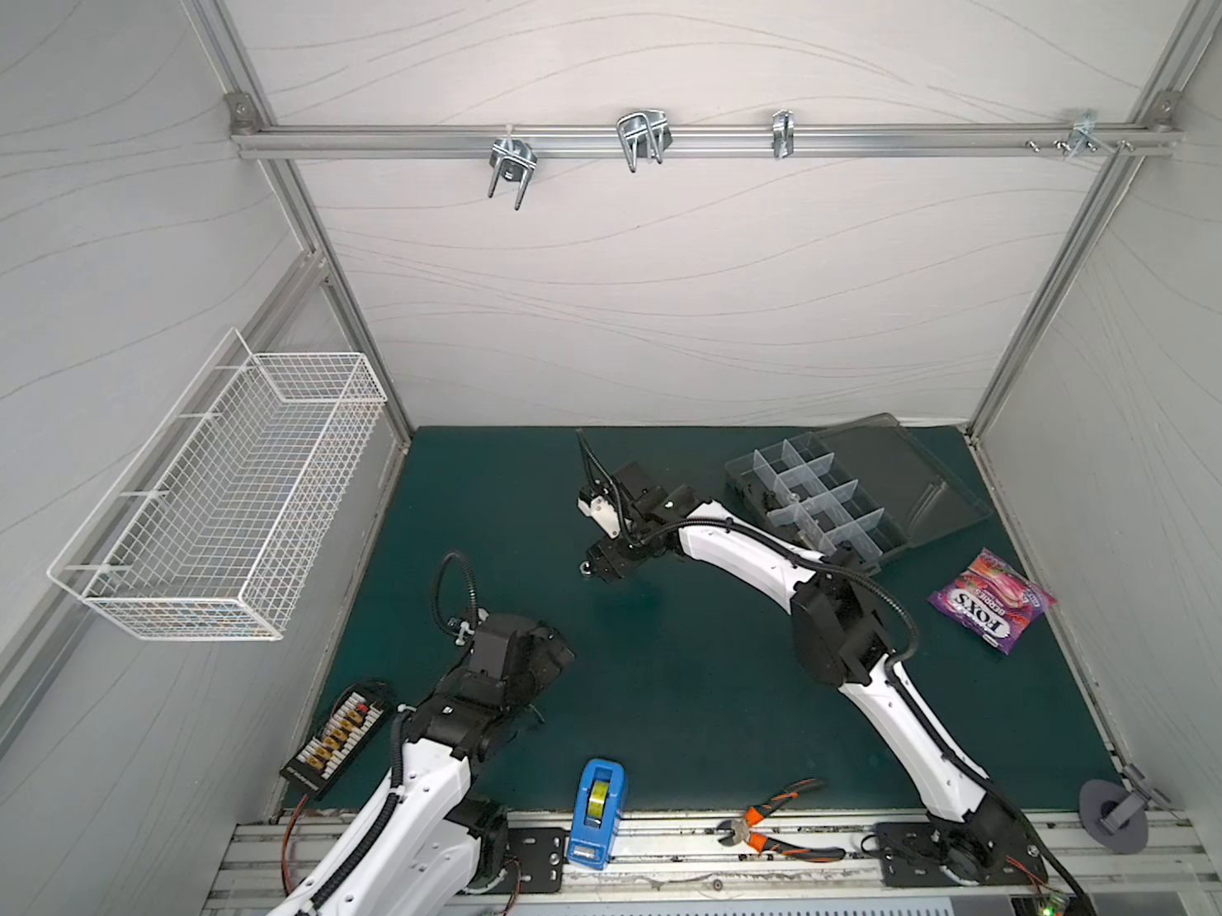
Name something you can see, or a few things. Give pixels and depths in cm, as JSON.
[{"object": "pink Fox's candy bag", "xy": [995, 602], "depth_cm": 96.6}, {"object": "clear compartment organizer box", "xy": [870, 488], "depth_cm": 109.9}, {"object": "screwdriver bit set case", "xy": [358, 707], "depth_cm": 86.5}]
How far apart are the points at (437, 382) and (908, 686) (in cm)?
96.8
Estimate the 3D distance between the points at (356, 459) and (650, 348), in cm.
56.4
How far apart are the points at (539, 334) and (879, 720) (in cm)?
82.6
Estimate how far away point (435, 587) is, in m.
0.718
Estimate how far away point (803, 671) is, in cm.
66.4
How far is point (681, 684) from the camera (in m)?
0.907
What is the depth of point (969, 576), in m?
0.996
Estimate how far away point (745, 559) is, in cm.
68.6
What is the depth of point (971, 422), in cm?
127.6
